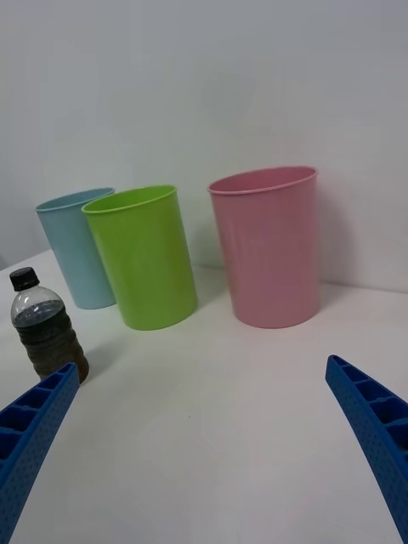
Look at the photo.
Am I right that the pink bin at [269, 246] is wider than 200 mm? (Y/N)
N
Which has more distance from the camera: the light blue bin at [77, 246] or the lime green bin at [141, 255]?
The light blue bin
